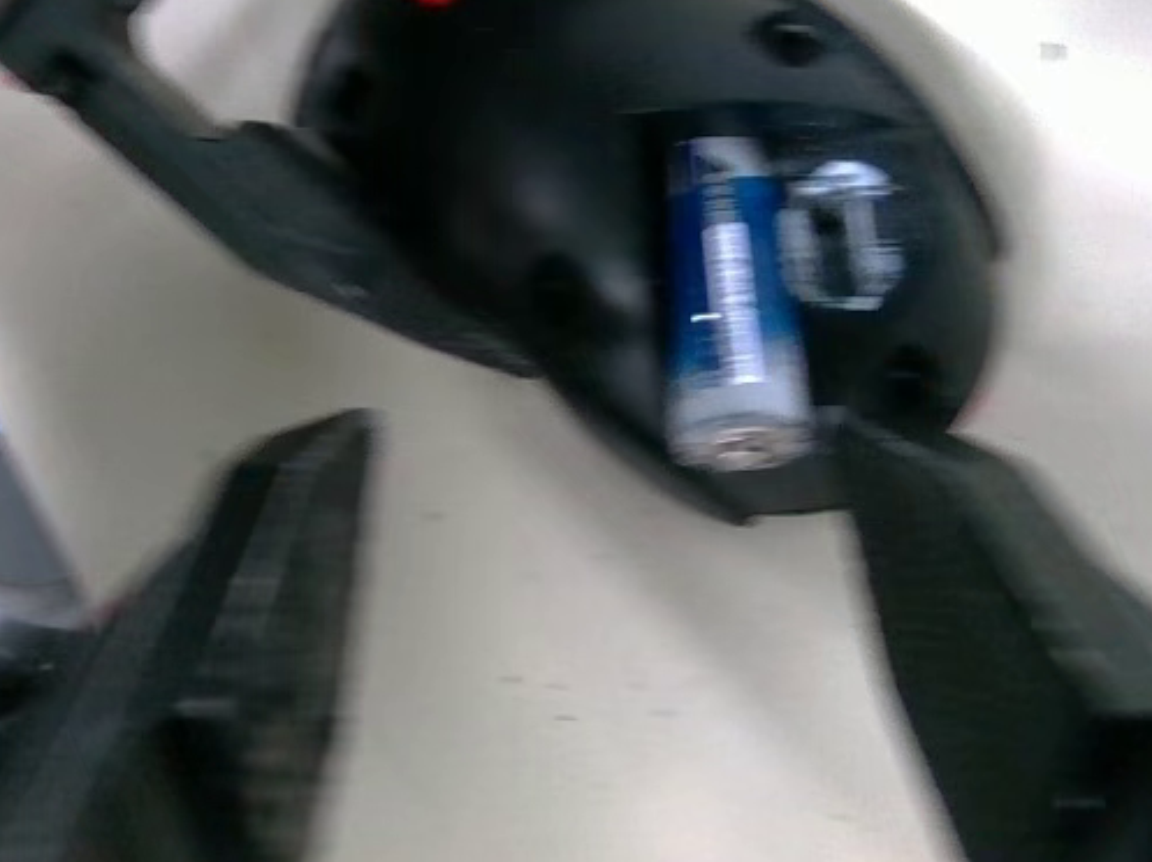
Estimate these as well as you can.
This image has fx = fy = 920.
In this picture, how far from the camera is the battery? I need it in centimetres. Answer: 10.6
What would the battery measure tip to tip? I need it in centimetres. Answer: 4.1
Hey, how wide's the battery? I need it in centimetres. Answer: 1.5
